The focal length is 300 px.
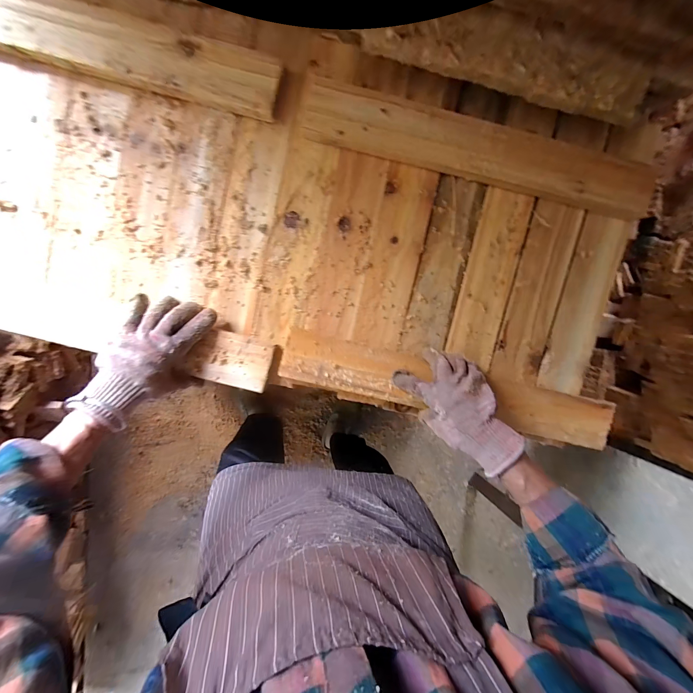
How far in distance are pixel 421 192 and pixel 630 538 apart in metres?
1.753

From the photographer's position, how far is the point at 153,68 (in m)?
0.380

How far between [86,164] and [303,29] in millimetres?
348

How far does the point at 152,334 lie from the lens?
367 mm

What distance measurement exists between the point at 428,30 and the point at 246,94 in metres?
0.236

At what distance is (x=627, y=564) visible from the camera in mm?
293

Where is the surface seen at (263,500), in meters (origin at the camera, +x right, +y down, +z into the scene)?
(-0.138, 0.256, 0.495)

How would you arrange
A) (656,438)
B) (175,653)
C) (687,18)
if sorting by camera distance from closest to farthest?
(175,653) → (687,18) → (656,438)

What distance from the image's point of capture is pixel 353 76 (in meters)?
0.415

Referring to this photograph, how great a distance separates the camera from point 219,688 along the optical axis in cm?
16.8

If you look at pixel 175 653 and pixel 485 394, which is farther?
pixel 485 394

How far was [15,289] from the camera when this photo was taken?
1.326 feet

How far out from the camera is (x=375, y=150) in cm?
41.9

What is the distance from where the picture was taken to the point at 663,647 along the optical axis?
0.771 ft

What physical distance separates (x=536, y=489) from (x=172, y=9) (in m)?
0.752

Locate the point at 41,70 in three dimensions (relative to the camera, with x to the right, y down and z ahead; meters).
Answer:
(-0.404, -0.366, 0.394)

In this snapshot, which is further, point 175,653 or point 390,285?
point 390,285

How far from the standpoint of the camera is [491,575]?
1.206 metres

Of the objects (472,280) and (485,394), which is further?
(472,280)

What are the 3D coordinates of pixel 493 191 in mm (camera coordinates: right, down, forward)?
(216, -229, 438)

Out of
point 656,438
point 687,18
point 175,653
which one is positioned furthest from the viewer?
point 656,438

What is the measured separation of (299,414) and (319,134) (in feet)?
3.052

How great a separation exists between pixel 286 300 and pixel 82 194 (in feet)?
1.014
